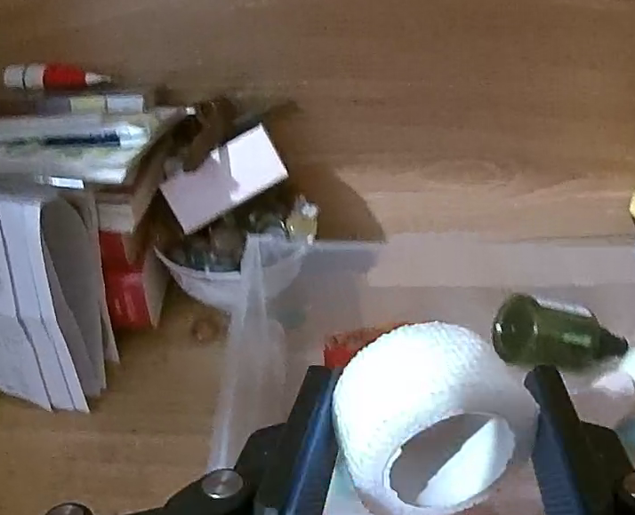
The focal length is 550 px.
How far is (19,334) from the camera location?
0.258 metres

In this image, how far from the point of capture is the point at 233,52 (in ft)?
1.136

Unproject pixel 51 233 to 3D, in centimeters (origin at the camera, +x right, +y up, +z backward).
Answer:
(-12.7, 1.0, -23.7)

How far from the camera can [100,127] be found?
0.871 ft

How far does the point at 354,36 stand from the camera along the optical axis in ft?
1.130

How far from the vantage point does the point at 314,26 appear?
33.9 cm

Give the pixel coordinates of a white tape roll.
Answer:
(427, 434)

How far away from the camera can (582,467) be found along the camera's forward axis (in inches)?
3.13

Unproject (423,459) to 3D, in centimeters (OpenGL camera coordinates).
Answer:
(2.2, -4.4, -11.2)

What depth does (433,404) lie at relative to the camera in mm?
96

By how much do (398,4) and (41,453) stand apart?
0.351 metres

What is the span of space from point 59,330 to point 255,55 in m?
0.213

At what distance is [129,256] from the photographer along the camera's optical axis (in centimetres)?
30.5

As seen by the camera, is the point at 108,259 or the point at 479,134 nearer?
the point at 108,259

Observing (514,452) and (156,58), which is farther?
(156,58)

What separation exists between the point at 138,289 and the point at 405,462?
9.47 inches

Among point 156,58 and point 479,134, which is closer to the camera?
point 156,58

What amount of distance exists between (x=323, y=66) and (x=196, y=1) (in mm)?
98
